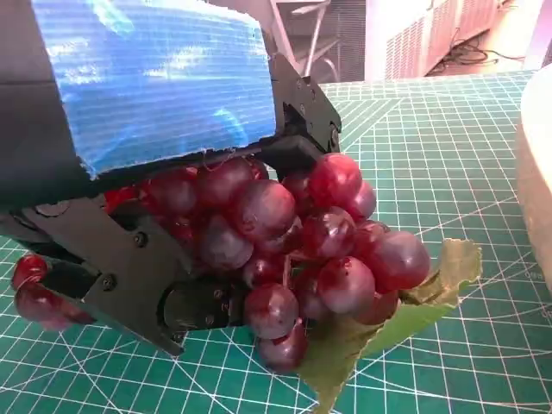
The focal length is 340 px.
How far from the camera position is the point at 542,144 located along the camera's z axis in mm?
108

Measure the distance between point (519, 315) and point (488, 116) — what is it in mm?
165

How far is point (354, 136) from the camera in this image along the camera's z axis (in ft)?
0.784

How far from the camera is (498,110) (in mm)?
241

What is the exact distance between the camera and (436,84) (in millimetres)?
291

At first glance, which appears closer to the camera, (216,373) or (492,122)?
(216,373)

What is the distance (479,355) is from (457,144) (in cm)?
14.4

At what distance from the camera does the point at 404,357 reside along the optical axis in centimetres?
11.9

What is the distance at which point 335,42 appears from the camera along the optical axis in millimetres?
1481

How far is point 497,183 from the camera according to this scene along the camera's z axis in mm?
183

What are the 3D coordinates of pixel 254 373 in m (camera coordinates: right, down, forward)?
(-0.007, 0.060, 0.123)

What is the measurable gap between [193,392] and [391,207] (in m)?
0.127

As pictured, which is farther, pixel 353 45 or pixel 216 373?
pixel 353 45

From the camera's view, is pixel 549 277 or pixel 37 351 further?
pixel 37 351

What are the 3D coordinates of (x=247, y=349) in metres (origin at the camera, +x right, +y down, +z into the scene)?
(-0.011, 0.054, 0.130)

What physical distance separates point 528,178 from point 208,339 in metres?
0.130

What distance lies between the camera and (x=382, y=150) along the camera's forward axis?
0.726 feet
